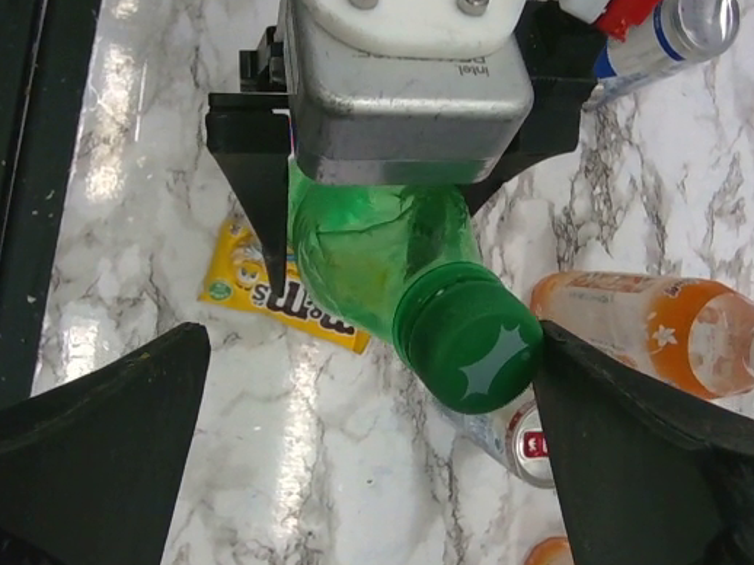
In a left-right flipped copy of this image, is the gripper to the left or right of the orange bottle at (693, 334)? Answer: right
To slide the orange bottle at (693, 334) away from the centre of the photo, which side of it should I push, right or left? Answer: left
